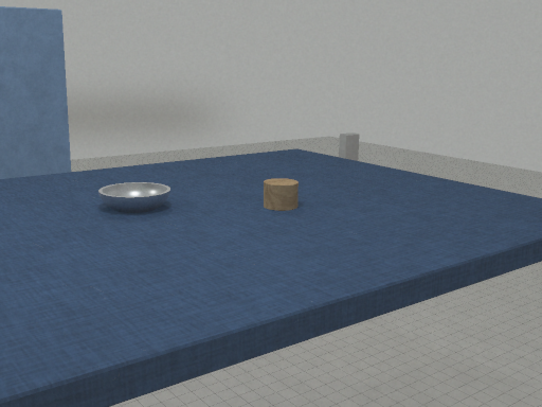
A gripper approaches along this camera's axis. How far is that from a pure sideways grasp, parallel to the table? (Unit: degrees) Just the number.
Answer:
14
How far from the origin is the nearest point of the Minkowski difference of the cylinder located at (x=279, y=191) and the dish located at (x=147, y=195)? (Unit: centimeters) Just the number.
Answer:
12.7
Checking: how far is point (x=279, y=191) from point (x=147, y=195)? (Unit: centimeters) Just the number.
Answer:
19.1
